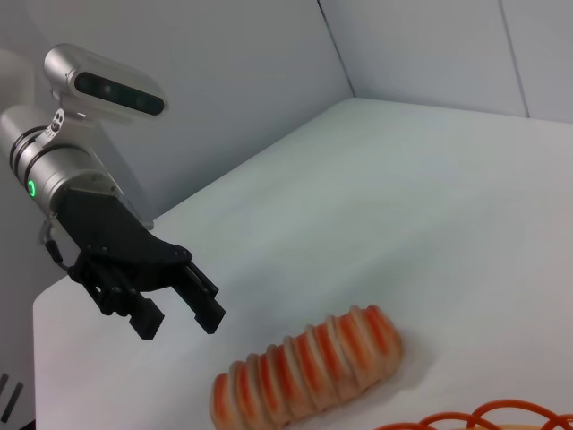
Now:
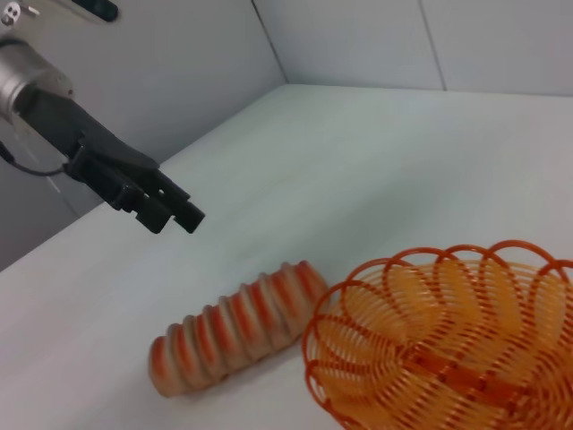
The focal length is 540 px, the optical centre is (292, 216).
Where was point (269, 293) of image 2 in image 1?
[337, 339]
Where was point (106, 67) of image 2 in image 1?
[176, 77]
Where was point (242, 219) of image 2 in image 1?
[306, 245]
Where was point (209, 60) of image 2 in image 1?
[278, 71]
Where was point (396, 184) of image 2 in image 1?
[474, 222]
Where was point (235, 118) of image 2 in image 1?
[299, 131]
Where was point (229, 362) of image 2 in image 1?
[293, 410]
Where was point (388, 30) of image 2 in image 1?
[469, 50]
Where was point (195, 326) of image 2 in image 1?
[259, 368]
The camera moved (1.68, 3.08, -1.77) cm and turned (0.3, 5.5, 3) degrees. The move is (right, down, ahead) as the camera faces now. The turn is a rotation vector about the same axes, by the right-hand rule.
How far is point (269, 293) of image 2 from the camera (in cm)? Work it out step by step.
Match in image 1: (337, 339)
Lens distortion: small
Without the rotation = (337, 339) rotated by (-0.3, -5.5, -3) degrees = (292, 340)
Parallax in y = 340 − 293 = 47 px
Pixels from centre = 340 − 216 = 124 px
Depth = (focal length × move down − pixels from centre × move ahead) / parallax = (540 × 3.08 − 124 × (-1.77)) / 47 = (1663.2 − (-219.48)) / 47 = 1882.68 / 47 = 40.1 cm
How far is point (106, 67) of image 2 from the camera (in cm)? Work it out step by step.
Match in image 1: (176, 77)
Lens distortion: small
Without the rotation = (176, 77) rotated by (-0.3, -5.5, -3) degrees = (113, 84)
Parallax in y = 84 − 67 = 17 px
Pixels from centre = 84 − 216 = -132 px
Depth = (focal length × move down − pixels from centre × move ahead) / parallax = (540 × 3.08 − (-132) × (-1.77)) / 17 = (1663.2 − 233.64) / 17 = 1429.56 / 17 = 84.1 cm
